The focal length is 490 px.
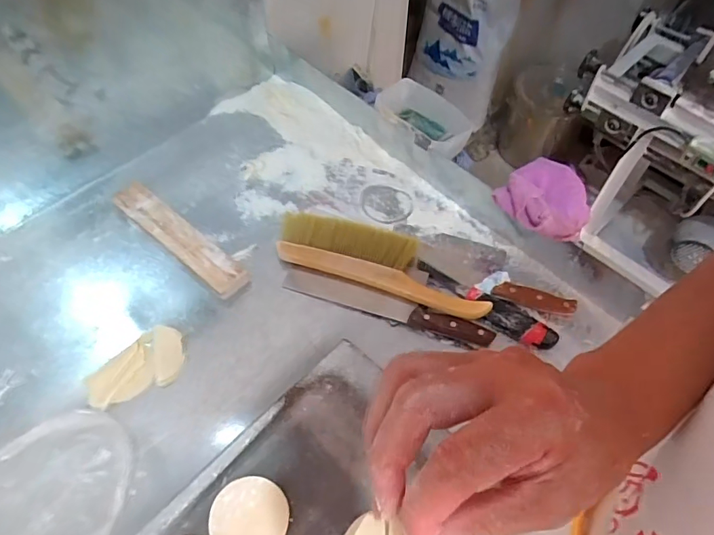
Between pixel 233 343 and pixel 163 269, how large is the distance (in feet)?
0.61

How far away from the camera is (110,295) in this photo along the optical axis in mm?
782

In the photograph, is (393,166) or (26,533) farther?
(393,166)

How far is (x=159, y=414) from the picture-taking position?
65.6cm

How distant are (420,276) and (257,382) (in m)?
0.29

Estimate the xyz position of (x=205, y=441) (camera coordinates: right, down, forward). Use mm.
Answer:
(-199, 231, 655)

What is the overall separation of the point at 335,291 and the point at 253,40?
53.5 cm

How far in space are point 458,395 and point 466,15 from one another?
6.717ft

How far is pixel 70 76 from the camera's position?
2.392 ft

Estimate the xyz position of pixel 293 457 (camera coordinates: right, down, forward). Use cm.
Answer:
(-7.8, 23.6, 60.7)

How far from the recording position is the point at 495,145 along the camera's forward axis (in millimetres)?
2430

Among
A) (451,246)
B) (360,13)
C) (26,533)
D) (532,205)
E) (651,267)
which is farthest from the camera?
(651,267)

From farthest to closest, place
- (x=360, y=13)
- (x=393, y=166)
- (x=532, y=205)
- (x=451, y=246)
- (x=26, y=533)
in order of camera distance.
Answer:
(x=360, y=13) > (x=393, y=166) > (x=451, y=246) > (x=532, y=205) > (x=26, y=533)

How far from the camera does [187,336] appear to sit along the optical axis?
0.72 m

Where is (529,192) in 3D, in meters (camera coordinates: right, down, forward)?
(0.263, -0.114, 0.728)

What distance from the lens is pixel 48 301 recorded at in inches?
30.17

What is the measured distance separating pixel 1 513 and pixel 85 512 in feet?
0.27

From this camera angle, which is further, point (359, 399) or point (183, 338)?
point (183, 338)

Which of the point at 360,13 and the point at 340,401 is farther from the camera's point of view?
the point at 360,13

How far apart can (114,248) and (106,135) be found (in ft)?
0.61

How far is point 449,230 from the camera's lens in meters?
0.83

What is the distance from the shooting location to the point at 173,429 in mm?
652

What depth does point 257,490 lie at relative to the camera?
0.57 meters
